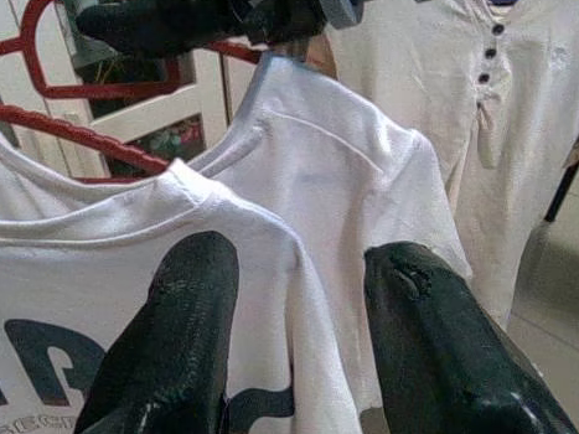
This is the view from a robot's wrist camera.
Is the surface at (x=40, y=199) nearer than 0.46 m to the camera or not?
A: No
B: Yes
Answer: B
What distance separates the surface at (x=153, y=120) from the camera?
A: 0.666 m
B: 1.500 m
C: 0.999 m
Answer: C
is the surface at (x=496, y=215) closer than 2 m to the camera
A: No
B: Yes
Answer: B
Need the closer of the surface at (x=42, y=339) and the surface at (x=432, y=372) to the camera.
A: the surface at (x=42, y=339)
B: the surface at (x=432, y=372)
Answer: B
